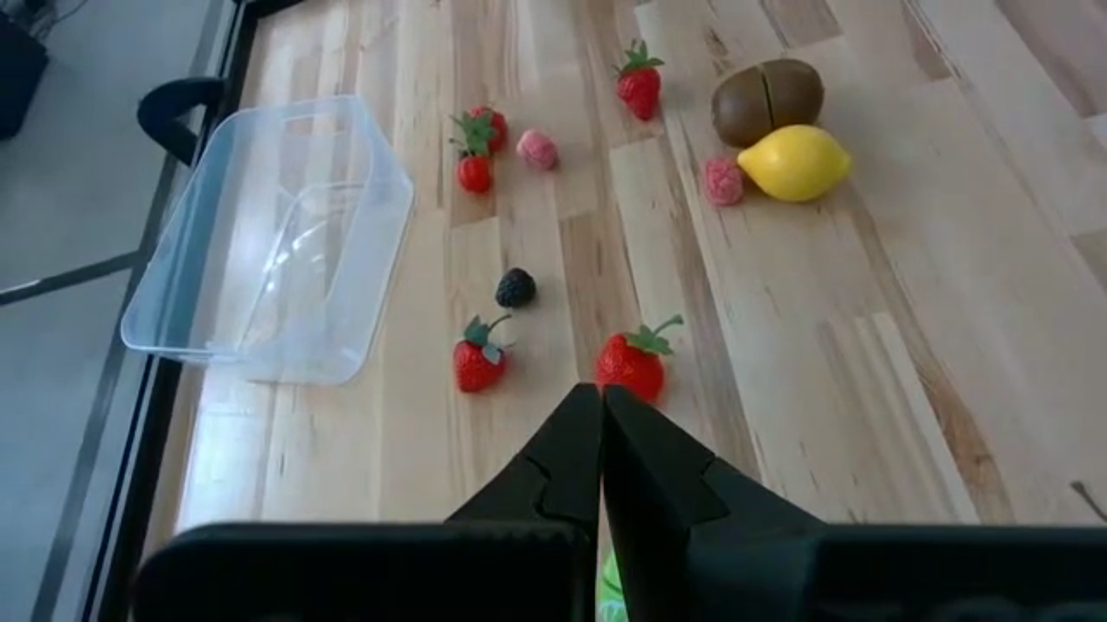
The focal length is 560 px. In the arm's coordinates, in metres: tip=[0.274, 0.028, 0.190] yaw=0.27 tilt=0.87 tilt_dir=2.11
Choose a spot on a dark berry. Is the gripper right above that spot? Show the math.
Dark berry: at (516, 287)
Where the gripper would land: (704, 530)
Offset right in the picture ≈ -0.095 m
Offset up in the picture ≈ 0.145 m
Picture right, in the arm's axes = (cos(yaw), sin(yaw)) = (cos(0.27), sin(0.27)) = (0.964, 0.267)
Picture up, in the arm's axes = (-sin(yaw), cos(yaw)) = (-0.267, 0.964)
Move = offset right * picture right + offset up * picture up = -0.095 * (0.964, 0.267) + 0.145 * (-0.267, 0.964) = (-0.130, 0.114) m
Goal = tip + move = (0.274, 0.028) + (-0.130, 0.114) = (0.144, 0.142) m
Distance to move = sqrt((-0.130)^2 + 0.114^2) = 0.173 m
Lined up (within 0.02 m)? 0.173 >= 0.02, so no
